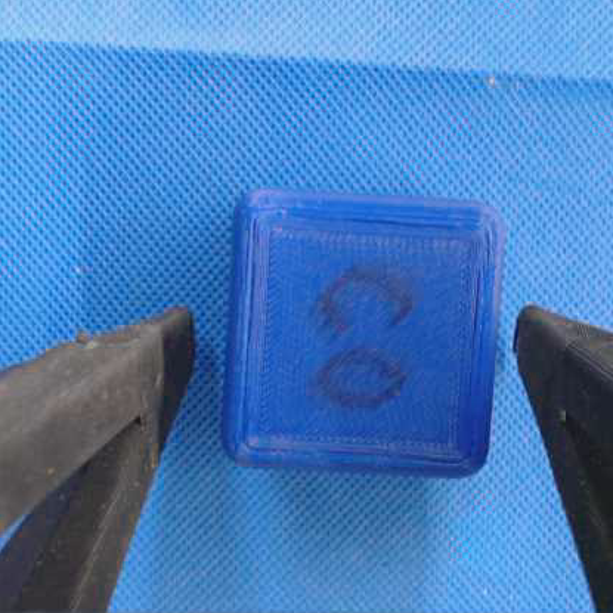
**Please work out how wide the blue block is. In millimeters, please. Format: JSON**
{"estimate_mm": 41}

